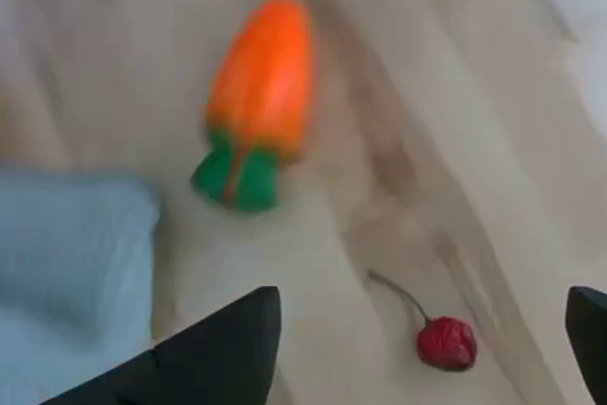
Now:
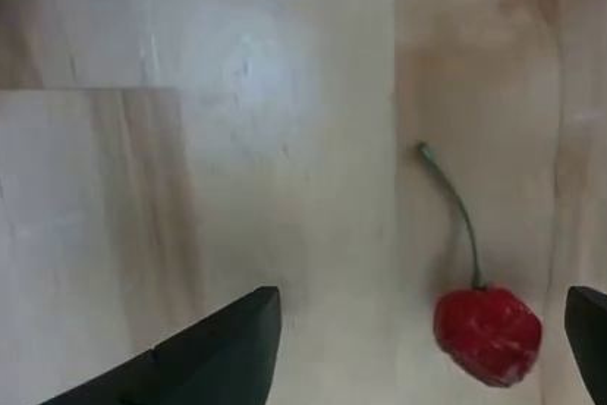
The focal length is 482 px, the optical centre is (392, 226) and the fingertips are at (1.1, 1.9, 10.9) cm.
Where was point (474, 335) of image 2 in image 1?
[438, 347]
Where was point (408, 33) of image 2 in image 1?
[340, 227]
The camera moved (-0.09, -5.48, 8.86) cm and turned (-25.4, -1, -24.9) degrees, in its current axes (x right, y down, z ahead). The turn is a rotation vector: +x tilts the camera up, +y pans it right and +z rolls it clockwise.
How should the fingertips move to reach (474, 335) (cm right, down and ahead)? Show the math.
Match in image 1: (438, 347)
Lens distortion: small
Without the rotation = (438, 347) rotated by (25.4, 1, 24.9) degrees = (437, 146)
Parallax in y = 146 - 335 = -189 px
Pixels from centre = 146 - 226 = -80 px
Depth = (focal length * move down - pixels from centre * move ahead) / parallax = (482 * (-5.48) - (-80) * 8.86) / (-189) = (-2641.36 - (-708.8)) / (-189) = -1932.56 / (-189) = 10.2 cm
Right of the camera = (x - centre x) * depth / focal length = (474 - 392) * 10.2 / 482 = 1.7 cm
Down from the camera = (y - centre y) * depth / focal length = (335 - 226) * 10.2 / 482 = 2.3 cm
From the fingertips = (right, down, depth) - fingertips = (1.7, 2.3, 10.2) - (1.1, 1.9, 10.9) = (0.6, 0.4, -0.7) cm
Would closing now pinch that exact spot? yes
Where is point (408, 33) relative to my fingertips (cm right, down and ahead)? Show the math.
Match in image 1: (340, 227)
Lens distortion: small
Without the rotation = (340, 227) rotated by (25.4, 1, 24.9) degrees = (398, -18)
Parallax in y = -18 - 33 = -51 px
Pixels from centre = -18 - 226 = -244 px
Depth = (focal length * move down - pixels from centre * move ahead) / parallax = (482 * (-5.48) - (-244) * 8.86) / (-51) = (-2641.36 - (-2161.84)) / (-51) = -479.52 / (-51) = 9.4 cm
Right of the camera = (x - centre x) * depth / focal length = (408 - 392) * 9.4 / 482 = 0.3 cm
Down from the camera = (y - centre y) * depth / focal length = (33 - 226) * 9.4 / 482 = -3.8 cm
From the fingertips = (right, down, depth) - fingertips = (0.3, -3.8, 9.4) - (1.1, 1.9, 10.9) = (-0.8, -5.7, -1.5) cm
Would closing now pinch that exact spot? no
